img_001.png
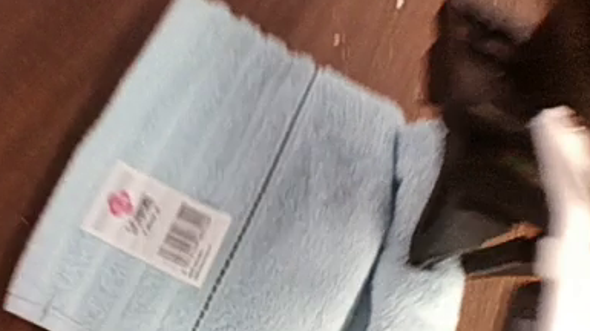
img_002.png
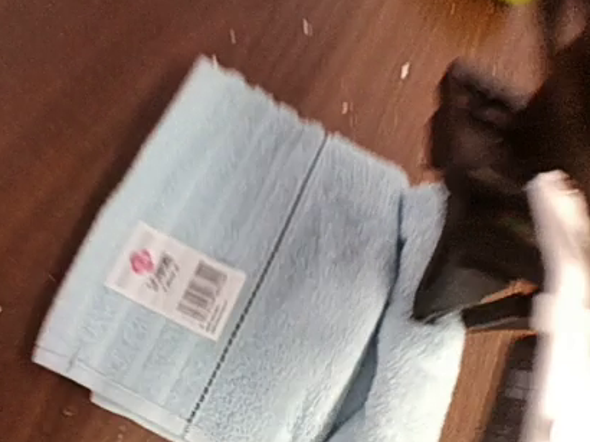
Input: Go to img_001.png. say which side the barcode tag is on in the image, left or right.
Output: left
